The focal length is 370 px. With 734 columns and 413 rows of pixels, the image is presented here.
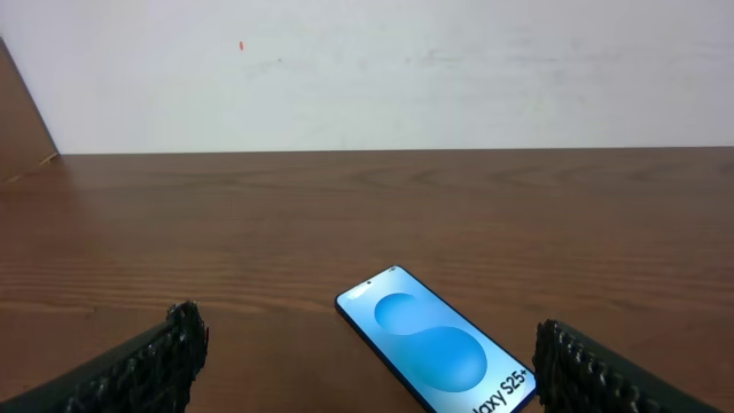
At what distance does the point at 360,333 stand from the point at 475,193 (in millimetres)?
273

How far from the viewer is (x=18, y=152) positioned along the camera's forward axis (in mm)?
561

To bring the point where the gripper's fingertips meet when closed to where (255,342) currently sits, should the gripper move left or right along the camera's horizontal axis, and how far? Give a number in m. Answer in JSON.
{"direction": "left", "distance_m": 0.090}

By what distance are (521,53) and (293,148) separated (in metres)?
0.378

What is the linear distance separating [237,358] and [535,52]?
54.4 centimetres

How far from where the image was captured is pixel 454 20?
0.518 m

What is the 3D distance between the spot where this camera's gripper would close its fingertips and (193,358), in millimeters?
45

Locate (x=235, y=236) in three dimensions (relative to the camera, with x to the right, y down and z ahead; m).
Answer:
(-0.151, 0.033, 0.416)

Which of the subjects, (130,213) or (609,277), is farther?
(130,213)

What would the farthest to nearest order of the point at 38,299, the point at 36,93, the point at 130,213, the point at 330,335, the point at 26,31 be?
the point at 36,93 > the point at 26,31 > the point at 130,213 > the point at 38,299 > the point at 330,335

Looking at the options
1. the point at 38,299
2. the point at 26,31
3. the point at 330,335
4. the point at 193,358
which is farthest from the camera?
the point at 26,31

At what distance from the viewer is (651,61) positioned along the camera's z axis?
0.542 meters

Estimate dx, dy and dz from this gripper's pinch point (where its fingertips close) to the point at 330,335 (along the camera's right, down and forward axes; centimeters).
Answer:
(-3.1, 6.9, 20.3)

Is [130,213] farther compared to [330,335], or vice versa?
[130,213]

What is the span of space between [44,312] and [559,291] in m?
0.457

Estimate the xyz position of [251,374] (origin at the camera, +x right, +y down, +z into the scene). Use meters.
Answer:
(-0.086, 0.121, 0.269)

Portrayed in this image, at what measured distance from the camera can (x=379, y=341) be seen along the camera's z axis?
28.4cm

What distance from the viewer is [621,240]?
1.306 ft

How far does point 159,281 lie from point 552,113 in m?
0.580

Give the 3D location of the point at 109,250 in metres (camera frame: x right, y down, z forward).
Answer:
(-0.283, 0.047, 0.400)

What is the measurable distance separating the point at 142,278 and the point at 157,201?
0.160 m

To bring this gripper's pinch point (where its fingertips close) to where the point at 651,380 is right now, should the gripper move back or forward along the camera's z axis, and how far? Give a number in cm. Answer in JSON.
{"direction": "back", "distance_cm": 3.1}

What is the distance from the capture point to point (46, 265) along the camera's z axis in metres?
0.379

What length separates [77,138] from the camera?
61.4cm

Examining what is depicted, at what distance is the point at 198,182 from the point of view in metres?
0.532

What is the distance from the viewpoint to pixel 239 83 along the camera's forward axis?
566 mm

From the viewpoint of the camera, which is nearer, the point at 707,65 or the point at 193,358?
the point at 193,358
